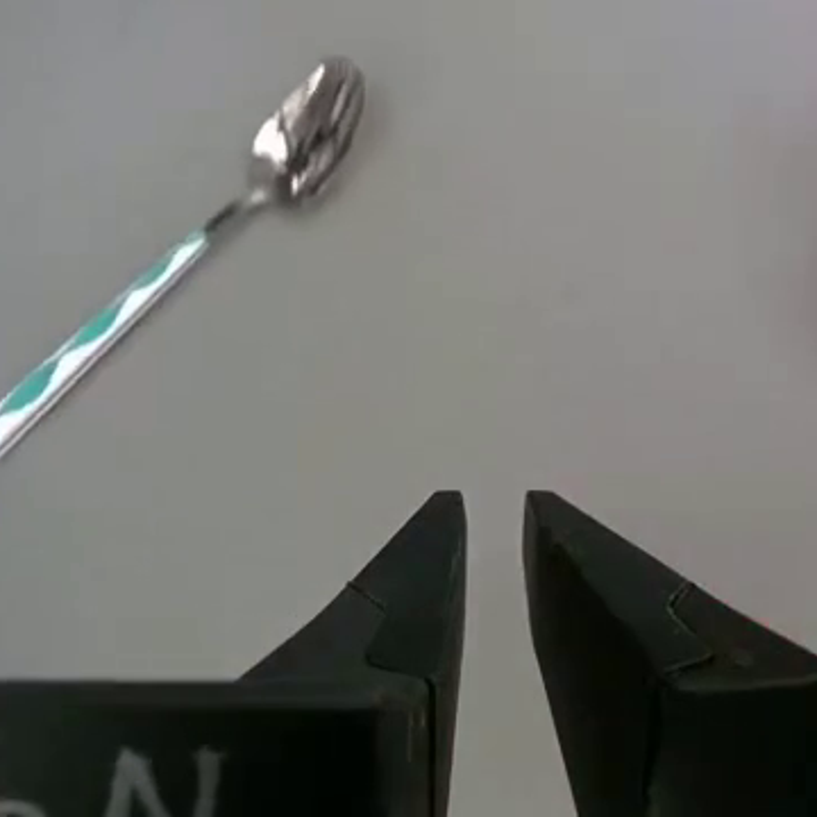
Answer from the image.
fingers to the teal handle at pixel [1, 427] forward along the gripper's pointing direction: 16 cm
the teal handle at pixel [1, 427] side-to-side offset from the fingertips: 18 cm to the left
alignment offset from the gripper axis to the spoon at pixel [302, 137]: 6 cm to the left / 5 cm up
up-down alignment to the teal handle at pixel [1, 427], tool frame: 5 cm down
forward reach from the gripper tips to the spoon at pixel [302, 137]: 19 cm
